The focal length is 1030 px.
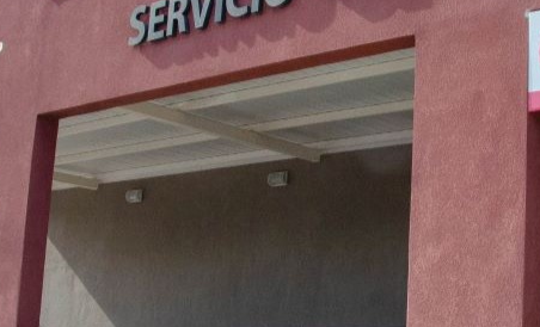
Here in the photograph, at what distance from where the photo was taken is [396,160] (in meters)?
11.7

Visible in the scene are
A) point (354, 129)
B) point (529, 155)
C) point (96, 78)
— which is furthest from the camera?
point (354, 129)

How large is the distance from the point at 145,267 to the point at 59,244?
7.05 ft

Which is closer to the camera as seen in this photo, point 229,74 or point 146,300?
point 229,74

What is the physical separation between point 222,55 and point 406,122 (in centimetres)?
350

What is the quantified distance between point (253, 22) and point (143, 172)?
7194mm

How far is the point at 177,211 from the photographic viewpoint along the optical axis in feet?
46.9

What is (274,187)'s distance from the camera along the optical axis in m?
13.0

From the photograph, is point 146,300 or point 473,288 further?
point 146,300

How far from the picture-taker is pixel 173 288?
14.1 m

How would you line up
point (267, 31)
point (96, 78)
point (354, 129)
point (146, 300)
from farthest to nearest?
point (146, 300) → point (354, 129) → point (96, 78) → point (267, 31)

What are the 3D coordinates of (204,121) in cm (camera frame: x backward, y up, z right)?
(-1086, 44, -67)

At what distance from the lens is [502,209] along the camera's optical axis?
19.5ft

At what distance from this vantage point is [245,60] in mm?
7826

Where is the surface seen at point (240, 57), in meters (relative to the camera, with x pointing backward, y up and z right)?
(-7.87, 0.80, -0.22)

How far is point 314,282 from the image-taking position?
1230 centimetres

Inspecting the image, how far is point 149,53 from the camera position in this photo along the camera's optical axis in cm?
868

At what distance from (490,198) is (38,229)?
188 inches

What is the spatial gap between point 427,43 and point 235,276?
7236 millimetres

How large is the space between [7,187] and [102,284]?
19.2 ft

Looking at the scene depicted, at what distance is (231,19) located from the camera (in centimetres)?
801

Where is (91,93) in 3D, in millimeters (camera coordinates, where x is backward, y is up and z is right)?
(-9097, 600, -1531)
